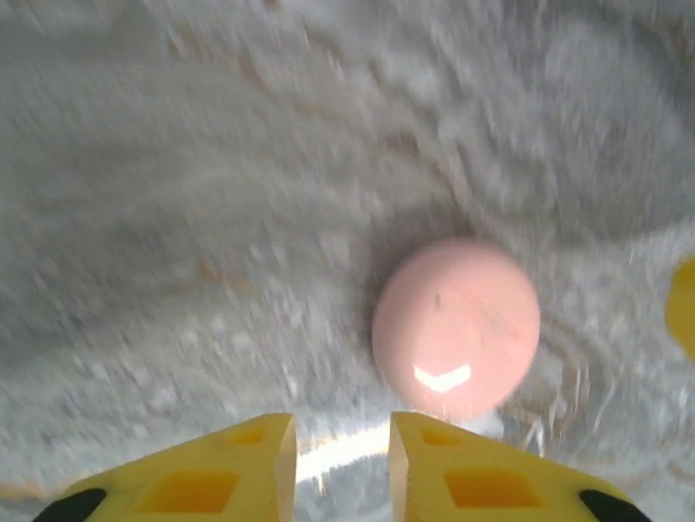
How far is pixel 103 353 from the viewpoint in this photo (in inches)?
4.53

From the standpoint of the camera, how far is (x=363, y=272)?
0.464ft

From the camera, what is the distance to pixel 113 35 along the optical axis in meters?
0.108

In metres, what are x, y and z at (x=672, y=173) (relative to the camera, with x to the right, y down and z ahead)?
(0.121, -0.033, 0.191)

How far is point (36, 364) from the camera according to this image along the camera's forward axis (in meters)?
0.109

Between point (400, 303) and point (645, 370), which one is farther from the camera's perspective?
point (645, 370)

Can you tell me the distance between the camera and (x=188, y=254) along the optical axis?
12.0 cm

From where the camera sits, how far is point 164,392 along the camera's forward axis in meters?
0.122

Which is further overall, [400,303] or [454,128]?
[454,128]

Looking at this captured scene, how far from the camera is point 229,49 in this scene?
11.9 centimetres

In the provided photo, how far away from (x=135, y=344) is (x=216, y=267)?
0.086 ft

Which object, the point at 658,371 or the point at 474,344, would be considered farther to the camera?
the point at 658,371

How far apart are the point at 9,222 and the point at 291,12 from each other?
82mm

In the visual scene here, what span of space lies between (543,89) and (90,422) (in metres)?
0.160

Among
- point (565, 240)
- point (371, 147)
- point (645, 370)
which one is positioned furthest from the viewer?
point (645, 370)

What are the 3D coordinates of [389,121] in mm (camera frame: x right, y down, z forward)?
(11, -38, 139)

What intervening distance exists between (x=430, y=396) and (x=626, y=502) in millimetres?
69

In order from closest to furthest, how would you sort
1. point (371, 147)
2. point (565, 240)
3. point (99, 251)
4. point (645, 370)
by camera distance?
point (99, 251) → point (371, 147) → point (565, 240) → point (645, 370)

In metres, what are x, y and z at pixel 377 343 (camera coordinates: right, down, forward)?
(0.008, 0.022, 0.135)

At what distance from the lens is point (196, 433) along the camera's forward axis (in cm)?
12.7

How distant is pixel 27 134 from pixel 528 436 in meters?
0.172

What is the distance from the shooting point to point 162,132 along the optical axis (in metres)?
0.115

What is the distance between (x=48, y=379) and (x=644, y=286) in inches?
7.74
